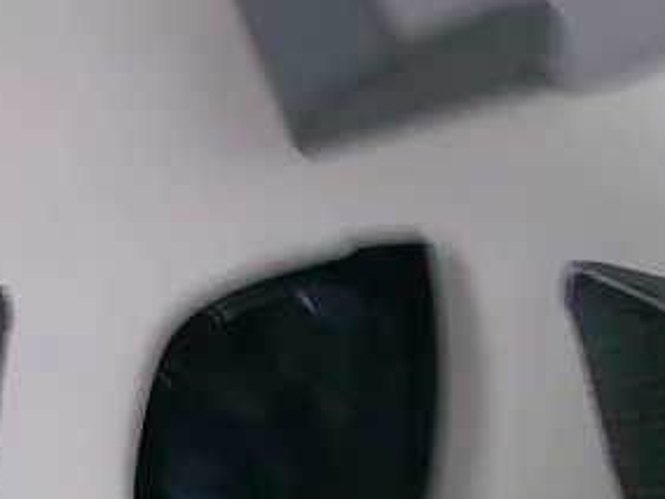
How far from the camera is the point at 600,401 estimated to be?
0.330 ft

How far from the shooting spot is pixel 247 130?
0.214 meters

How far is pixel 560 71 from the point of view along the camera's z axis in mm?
232

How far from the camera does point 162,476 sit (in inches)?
6.29

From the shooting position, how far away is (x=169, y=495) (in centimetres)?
15.8

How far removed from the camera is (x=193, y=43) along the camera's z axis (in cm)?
22.4

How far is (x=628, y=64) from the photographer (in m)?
0.236

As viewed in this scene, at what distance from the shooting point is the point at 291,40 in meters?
0.215

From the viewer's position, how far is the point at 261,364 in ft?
0.563
